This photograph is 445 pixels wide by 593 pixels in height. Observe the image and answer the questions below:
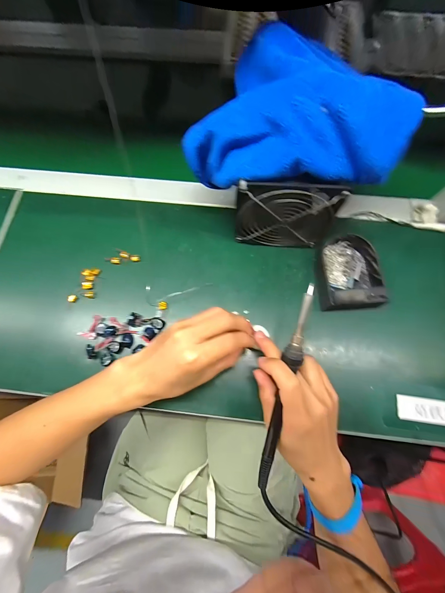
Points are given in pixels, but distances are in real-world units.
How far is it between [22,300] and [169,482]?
401mm

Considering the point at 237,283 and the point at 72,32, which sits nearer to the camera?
the point at 237,283

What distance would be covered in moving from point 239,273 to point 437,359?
0.316 m

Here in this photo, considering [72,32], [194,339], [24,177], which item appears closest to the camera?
[194,339]

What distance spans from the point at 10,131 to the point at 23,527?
1.034 m

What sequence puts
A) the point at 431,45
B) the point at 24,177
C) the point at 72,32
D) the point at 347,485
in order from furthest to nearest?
the point at 72,32, the point at 431,45, the point at 24,177, the point at 347,485

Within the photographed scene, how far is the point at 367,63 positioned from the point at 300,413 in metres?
0.606

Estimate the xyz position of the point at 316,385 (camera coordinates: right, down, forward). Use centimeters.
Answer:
(9.8, 9.3, 25.9)

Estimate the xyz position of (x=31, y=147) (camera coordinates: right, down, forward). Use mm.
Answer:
(-651, -509, 849)

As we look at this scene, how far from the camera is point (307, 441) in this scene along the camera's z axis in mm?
243

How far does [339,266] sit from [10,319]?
0.509 meters

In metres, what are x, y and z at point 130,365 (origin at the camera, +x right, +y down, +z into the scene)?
(-0.096, 0.072, 0.259)

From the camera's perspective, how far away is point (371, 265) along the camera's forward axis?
34.7 cm

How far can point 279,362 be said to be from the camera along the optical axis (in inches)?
9.45

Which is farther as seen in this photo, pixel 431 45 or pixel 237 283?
pixel 431 45

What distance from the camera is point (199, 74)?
827 millimetres

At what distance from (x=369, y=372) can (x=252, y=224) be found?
0.787 feet

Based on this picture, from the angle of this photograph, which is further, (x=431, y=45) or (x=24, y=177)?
(x=431, y=45)

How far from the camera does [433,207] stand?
36.3 cm

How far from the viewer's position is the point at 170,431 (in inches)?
19.69

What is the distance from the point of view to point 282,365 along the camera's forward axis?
9.40 inches

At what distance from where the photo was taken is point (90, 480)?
2.534 feet

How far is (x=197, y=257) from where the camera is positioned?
14.23 inches
